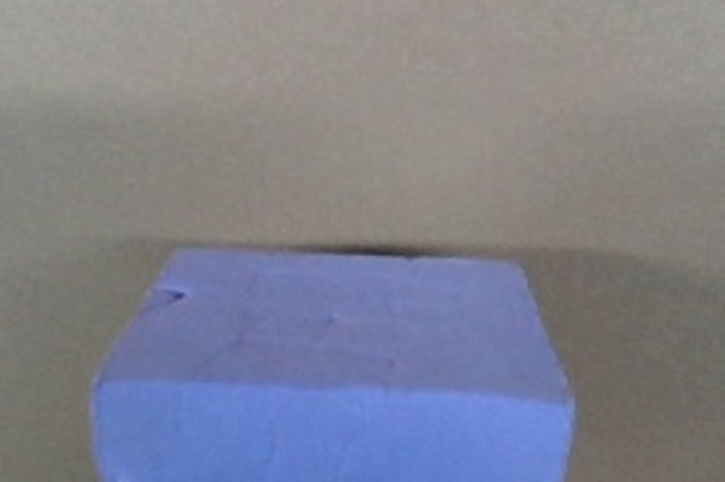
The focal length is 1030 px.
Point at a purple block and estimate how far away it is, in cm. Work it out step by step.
Location: (320, 409)
Endpoints: (93, 399), (570, 418)
Size in pixels = √((570 − 93)² + (418 − 399)²) = 477 px
Physical size ≈ 5.8 cm
Distance from the camera = focal length × physical size / size in pixels = 1030 × 5.8 / 477 = 12.5 cm
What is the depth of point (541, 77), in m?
0.21
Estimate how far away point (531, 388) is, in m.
0.13
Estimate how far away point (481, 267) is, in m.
0.18
